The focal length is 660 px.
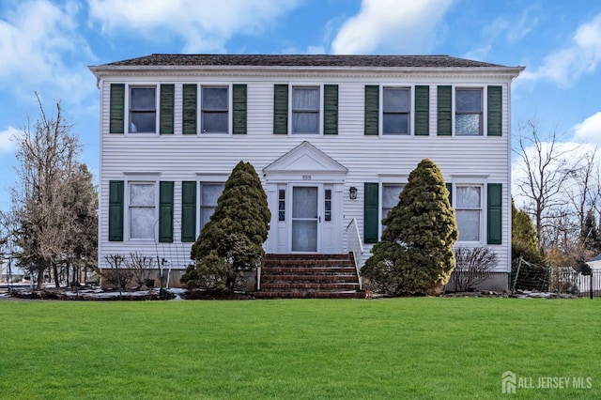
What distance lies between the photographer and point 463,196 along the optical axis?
61.5 feet

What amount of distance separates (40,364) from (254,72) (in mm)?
13120

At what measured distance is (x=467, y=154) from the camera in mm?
18719

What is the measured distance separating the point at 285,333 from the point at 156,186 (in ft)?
36.6

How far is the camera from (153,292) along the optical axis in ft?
53.3

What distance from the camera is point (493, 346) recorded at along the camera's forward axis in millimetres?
7590

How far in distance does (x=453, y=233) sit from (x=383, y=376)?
10426 millimetres

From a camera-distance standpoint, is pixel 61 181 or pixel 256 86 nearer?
pixel 256 86

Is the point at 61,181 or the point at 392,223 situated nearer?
the point at 392,223

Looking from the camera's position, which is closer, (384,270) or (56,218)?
(384,270)

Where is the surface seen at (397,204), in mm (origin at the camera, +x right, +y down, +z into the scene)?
(2583, 112, 17422)

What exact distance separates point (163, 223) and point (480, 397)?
14175mm

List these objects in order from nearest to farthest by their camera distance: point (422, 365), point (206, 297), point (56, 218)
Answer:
point (422, 365) < point (206, 297) < point (56, 218)

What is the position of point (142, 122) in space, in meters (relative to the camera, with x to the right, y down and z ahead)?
(-4.56, -2.23, 18.91)

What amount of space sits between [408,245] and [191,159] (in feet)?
22.1

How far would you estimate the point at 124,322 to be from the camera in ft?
32.3

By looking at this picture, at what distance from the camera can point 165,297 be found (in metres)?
15.3

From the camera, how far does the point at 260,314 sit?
10.7m

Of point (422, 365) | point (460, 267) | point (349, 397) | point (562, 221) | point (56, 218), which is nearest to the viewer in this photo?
point (349, 397)

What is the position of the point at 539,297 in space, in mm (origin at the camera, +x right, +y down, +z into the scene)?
(5834, 2372, 16000)

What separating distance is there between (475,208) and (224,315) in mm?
10389

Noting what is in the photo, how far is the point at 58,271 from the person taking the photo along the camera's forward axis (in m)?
29.0

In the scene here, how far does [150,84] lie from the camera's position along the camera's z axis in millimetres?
18812
